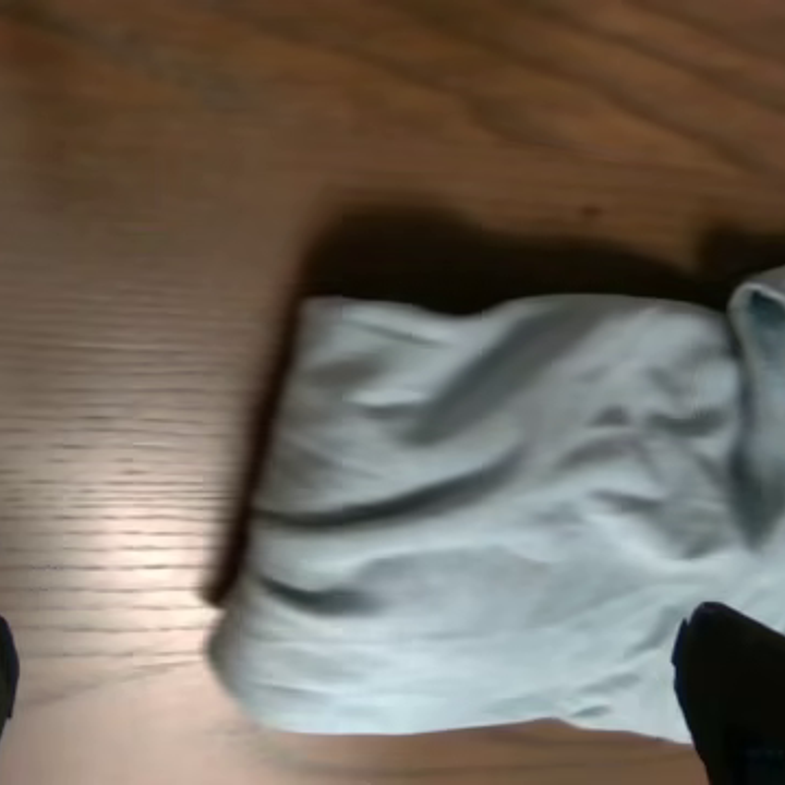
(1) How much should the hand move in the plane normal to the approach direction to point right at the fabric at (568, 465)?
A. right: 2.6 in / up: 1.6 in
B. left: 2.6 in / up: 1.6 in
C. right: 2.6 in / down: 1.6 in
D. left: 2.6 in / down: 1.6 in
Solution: C.
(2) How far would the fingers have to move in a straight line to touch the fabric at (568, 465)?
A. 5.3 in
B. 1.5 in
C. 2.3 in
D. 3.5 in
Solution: A.
